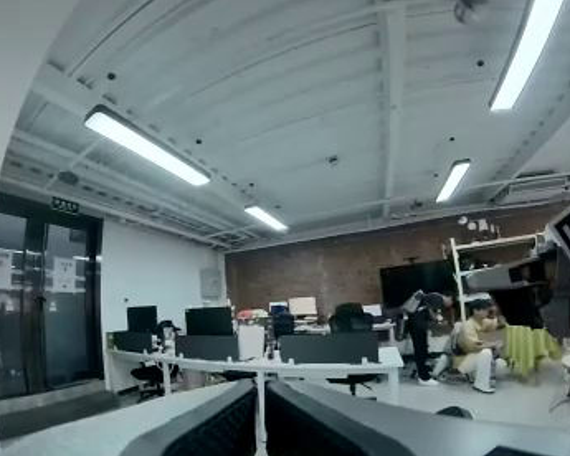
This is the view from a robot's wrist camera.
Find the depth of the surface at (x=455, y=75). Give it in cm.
171.6 centimetres

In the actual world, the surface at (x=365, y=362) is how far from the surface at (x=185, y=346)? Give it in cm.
173.6 centimetres

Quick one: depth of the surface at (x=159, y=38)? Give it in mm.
1246 millimetres

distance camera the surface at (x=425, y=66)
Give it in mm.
1670 millimetres

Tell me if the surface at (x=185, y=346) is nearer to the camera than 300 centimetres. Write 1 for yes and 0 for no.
1

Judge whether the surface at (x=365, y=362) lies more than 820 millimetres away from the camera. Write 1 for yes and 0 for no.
1

